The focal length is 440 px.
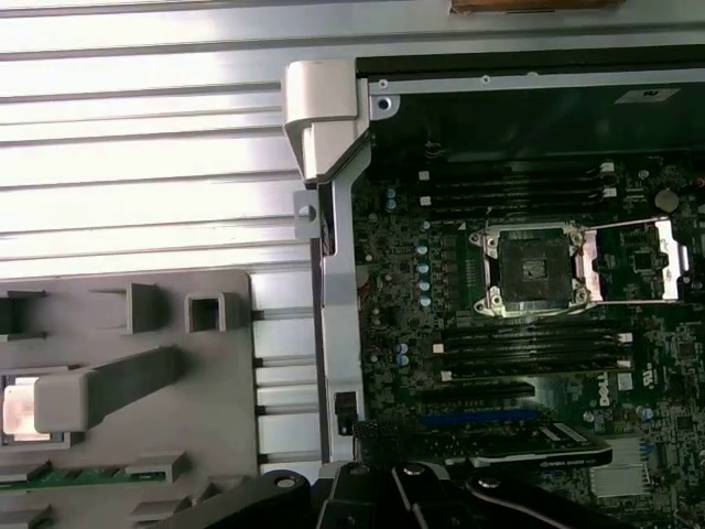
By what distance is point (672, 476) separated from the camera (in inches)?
13.65

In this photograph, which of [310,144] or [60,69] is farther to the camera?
[60,69]

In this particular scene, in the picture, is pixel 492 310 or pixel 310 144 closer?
pixel 310 144

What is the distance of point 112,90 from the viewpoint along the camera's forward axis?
0.38 meters

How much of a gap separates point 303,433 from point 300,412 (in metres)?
0.02

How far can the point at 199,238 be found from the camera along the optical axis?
14.74 inches

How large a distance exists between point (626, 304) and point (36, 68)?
0.54 meters

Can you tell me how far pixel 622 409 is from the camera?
349 millimetres

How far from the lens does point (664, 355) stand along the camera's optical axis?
1.156ft

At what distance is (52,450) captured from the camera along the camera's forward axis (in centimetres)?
35.4

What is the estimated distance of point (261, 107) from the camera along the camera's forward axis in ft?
1.25

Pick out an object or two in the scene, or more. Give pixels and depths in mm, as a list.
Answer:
- cpu (19, 407): 341 mm

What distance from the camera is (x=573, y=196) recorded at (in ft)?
1.17

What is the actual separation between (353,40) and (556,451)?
363mm

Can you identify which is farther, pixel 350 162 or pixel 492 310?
pixel 492 310

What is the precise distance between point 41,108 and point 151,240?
15.5cm

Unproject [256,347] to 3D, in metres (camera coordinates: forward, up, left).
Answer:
(0.368, -0.066, 0.079)

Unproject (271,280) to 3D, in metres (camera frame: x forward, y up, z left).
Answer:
(0.372, -0.010, 0.067)
